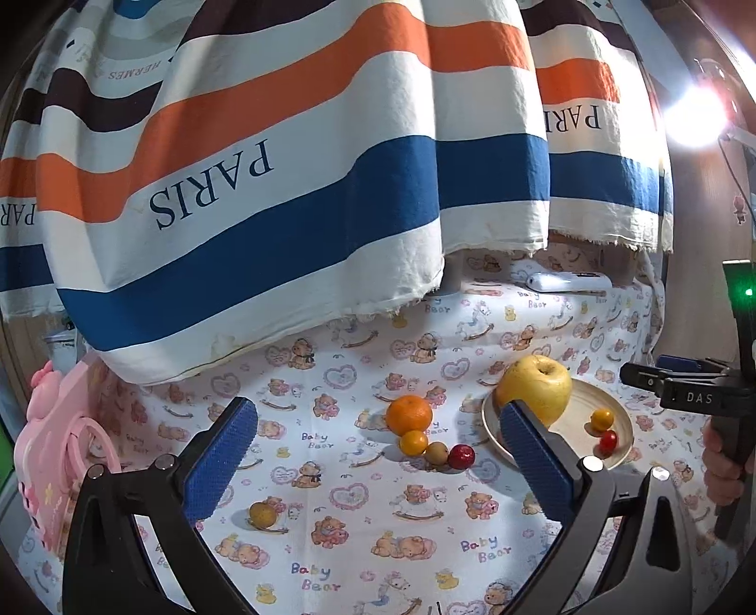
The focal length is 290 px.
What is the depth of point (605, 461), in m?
0.207
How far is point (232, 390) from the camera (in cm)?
29.2
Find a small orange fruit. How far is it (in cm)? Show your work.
Pixel: (408, 413)
Endpoints: (385, 419), (431, 409)
Size in pixels = sqrt((431 - 385)^2 + (419 - 409)^2) = 47 px
Actual size: about 5.1 cm
Depth = focal length * actual size / size in pixels = 290 * 5.1 / 47 = 31.5 cm
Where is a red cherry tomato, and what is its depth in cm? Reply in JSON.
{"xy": [610, 441], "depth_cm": 21.3}
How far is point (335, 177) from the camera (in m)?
0.214
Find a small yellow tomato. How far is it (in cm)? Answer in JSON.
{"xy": [602, 419], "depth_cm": 24.9}
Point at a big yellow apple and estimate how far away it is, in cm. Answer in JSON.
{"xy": [539, 381], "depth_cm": 26.4}
